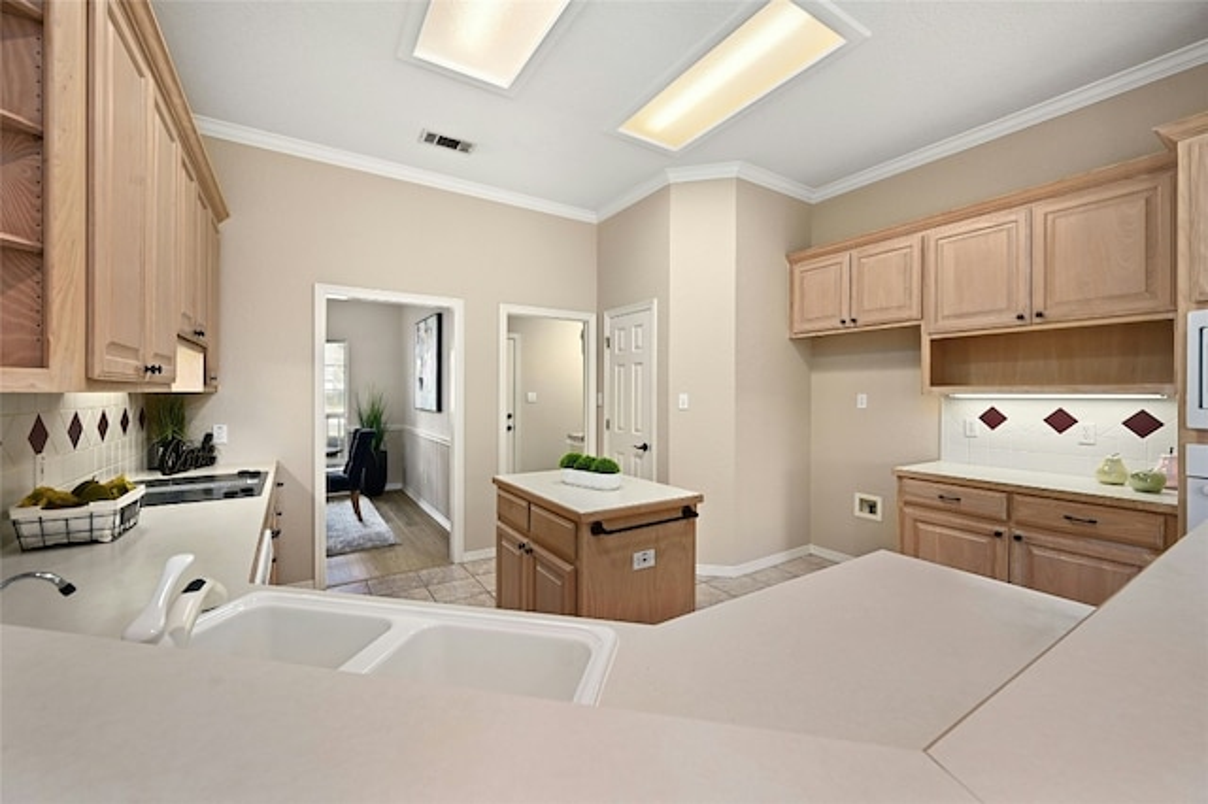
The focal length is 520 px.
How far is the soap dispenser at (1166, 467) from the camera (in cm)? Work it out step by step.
Endpoints: (1170, 446), (1169, 488)
True size ≈ 19.1 cm
Size in pixels = √((1170 − 1169)² + (488 − 446)²) = 42 px
Depth = focal length × true size / size in pixels = 520 × 19.1 / 42 = 236.5 cm
